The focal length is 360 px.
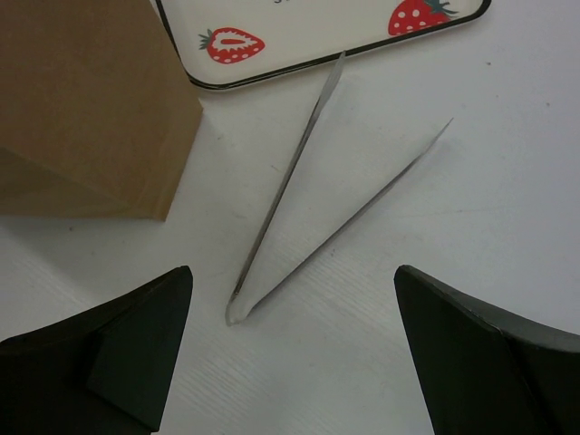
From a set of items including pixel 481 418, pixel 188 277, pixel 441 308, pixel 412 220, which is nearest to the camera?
pixel 481 418

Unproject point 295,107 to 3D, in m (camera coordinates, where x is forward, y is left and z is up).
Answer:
(0.359, 0.001, 0.117)

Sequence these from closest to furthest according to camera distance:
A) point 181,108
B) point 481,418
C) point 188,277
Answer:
point 481,418 < point 188,277 < point 181,108

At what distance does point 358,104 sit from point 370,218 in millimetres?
121

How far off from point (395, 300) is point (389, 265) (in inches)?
1.21

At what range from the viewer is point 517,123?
14.37 inches

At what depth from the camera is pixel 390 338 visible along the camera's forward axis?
30.5 centimetres

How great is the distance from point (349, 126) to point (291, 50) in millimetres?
105

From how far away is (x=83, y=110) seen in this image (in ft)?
0.621

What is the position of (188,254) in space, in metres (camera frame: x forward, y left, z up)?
(0.318, 0.097, -0.028)

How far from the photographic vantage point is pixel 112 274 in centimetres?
31.0

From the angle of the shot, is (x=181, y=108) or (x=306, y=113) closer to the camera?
(x=181, y=108)

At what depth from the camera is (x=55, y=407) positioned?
67mm

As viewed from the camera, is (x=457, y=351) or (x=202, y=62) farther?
(x=202, y=62)

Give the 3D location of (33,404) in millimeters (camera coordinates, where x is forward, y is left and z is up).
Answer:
(61, 46, -32)

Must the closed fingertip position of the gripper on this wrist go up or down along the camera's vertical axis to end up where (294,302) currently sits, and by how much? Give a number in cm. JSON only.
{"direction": "down", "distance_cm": 5.1}

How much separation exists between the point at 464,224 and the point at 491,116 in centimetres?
12.4

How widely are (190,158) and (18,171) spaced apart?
16.8 cm

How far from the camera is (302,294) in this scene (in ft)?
1.025

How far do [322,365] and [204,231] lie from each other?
6.12 inches

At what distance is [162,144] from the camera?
0.935ft

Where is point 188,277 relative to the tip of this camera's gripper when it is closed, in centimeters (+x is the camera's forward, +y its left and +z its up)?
(-0.3, 4.3, -0.4)

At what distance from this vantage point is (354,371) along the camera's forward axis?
0.297 metres

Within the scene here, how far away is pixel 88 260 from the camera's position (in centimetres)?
31.2

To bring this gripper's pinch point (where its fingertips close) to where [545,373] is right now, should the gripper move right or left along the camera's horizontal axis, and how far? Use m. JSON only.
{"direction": "right", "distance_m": 0.045}

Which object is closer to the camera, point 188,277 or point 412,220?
point 188,277

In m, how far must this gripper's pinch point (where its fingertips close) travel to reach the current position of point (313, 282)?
0.170
